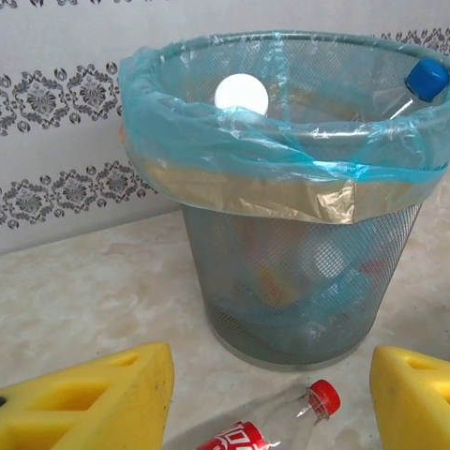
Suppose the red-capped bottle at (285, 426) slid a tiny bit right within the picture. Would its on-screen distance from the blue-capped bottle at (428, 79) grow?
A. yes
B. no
B
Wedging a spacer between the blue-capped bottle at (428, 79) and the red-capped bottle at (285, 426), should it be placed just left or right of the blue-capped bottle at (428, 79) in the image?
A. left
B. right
A
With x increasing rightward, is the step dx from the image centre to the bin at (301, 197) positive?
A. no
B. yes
B
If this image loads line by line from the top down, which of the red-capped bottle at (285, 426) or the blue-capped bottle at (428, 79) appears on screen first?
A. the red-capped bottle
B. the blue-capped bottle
B
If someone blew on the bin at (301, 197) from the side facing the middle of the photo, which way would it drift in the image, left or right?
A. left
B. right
B
